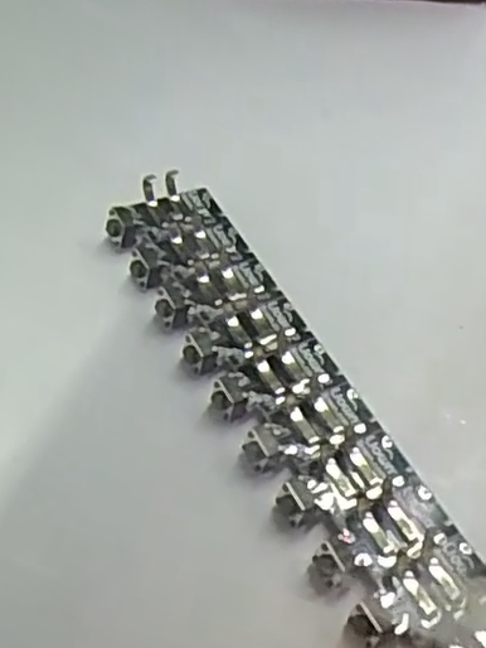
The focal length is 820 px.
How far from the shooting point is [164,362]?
0.489 ft

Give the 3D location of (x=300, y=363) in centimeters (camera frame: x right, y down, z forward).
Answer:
(1.0, 0.7, 14.7)

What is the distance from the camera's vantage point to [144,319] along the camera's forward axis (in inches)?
6.08

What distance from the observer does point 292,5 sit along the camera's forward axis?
22.3cm

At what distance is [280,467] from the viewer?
136 millimetres

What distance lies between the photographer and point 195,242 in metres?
0.165

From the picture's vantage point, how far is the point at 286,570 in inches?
4.99

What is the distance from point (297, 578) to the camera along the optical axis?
0.126 m

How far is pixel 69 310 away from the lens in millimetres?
161

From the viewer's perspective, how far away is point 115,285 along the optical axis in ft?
0.522
